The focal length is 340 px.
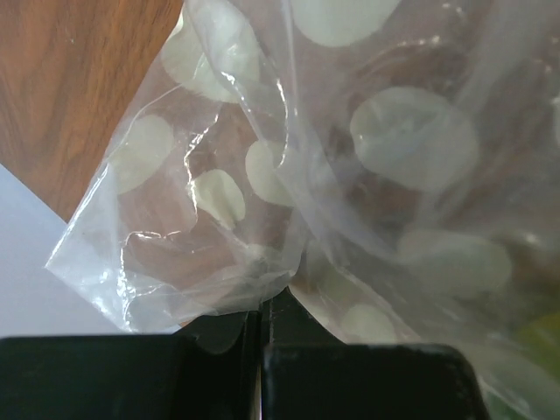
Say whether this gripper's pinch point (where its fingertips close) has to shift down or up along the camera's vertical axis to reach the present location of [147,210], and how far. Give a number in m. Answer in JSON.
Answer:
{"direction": "up", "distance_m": 0.025}

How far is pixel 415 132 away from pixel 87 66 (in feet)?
0.401

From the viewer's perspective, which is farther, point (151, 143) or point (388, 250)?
point (151, 143)

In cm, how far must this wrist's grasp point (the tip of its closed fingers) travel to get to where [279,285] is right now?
3.5

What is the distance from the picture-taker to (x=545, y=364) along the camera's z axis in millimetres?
87

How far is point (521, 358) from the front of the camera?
8.9 centimetres

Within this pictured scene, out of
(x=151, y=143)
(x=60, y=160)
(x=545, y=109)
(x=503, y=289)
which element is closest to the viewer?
(x=545, y=109)

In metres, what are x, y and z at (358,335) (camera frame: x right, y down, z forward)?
(0.026, 0.044, 0.121)

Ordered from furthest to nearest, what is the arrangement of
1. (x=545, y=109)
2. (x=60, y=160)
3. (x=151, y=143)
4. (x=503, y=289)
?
(x=60, y=160)
(x=151, y=143)
(x=503, y=289)
(x=545, y=109)

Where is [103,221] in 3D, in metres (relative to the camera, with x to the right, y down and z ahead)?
(-0.085, 0.004, 0.159)

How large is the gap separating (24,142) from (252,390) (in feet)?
0.777

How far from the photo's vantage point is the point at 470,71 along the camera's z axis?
6.5 centimetres

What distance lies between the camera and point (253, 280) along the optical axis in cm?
11.7

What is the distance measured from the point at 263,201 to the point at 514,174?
0.069 m

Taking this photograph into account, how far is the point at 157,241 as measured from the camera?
142 millimetres

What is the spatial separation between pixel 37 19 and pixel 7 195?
23.7 cm

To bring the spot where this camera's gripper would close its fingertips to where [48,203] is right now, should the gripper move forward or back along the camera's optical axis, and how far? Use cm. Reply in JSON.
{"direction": "forward", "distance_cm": 12.6}

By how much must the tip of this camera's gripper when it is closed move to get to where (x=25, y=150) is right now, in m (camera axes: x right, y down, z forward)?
(-0.163, -0.066, 0.074)

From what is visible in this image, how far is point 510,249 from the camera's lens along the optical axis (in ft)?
0.260

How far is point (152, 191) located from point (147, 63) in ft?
0.164

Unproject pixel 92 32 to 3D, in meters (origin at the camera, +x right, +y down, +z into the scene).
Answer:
(-0.065, -0.061, 0.114)

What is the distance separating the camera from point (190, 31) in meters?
0.095

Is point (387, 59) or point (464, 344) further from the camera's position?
point (464, 344)

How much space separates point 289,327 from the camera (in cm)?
8.0

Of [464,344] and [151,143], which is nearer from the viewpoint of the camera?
[464,344]

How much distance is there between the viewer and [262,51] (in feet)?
0.289

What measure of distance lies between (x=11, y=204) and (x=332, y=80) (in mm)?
334
